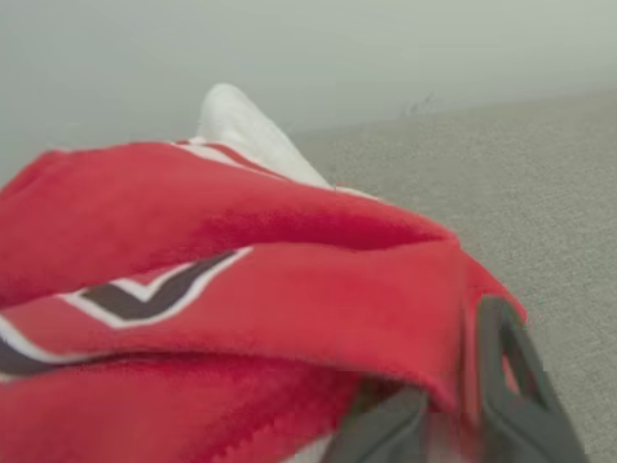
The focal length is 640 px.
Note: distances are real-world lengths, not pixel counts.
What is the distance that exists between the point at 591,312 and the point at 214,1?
1.507 ft

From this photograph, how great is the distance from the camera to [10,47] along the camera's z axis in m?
0.622

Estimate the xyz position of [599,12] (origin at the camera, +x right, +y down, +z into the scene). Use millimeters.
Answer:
(308, -234, 685)

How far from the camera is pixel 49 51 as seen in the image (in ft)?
2.062

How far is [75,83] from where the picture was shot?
2.138ft

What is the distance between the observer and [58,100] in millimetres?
658

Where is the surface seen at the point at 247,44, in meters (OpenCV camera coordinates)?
(-0.053, -0.171, 0.657)

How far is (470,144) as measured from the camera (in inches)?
16.69

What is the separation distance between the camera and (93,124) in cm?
67.9

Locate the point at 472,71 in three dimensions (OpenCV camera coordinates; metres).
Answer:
(0.177, -0.171, 0.707)

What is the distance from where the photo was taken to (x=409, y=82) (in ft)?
2.316

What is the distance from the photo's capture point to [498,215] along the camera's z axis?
360mm

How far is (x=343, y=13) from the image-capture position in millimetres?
651
